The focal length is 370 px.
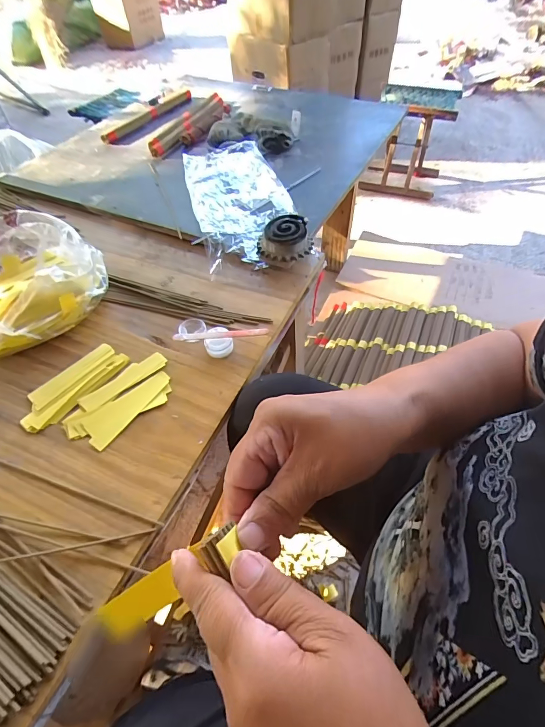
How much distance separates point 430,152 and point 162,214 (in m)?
1.611

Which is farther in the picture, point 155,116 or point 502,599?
point 155,116

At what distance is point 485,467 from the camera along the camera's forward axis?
0.205 metres

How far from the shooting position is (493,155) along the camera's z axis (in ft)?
5.400

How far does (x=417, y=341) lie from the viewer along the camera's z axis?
0.855 meters

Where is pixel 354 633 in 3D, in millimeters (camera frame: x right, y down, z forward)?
(33, 108, 143)

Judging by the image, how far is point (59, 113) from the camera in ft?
7.116

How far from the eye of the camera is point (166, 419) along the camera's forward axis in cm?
43.6

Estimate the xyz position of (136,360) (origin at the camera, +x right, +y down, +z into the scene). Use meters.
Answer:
(-0.182, -0.003, 0.490)

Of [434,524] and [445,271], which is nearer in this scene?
[434,524]

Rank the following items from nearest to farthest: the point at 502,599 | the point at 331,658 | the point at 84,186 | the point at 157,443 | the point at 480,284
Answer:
the point at 331,658 < the point at 502,599 < the point at 157,443 < the point at 84,186 < the point at 480,284

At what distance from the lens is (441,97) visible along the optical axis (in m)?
1.296

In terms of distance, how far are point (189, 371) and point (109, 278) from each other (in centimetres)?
23.5

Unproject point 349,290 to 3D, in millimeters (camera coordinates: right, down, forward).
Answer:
(239, -226, 1132)

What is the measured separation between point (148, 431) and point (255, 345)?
173mm

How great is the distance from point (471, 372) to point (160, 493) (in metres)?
0.313

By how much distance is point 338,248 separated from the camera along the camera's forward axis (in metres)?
1.140

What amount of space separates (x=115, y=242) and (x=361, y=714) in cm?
70.3

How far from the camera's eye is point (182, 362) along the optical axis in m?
0.485

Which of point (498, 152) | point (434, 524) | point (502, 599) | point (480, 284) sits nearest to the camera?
point (502, 599)

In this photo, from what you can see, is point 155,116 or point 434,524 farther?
point 155,116

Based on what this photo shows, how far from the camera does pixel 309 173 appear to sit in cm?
73.3
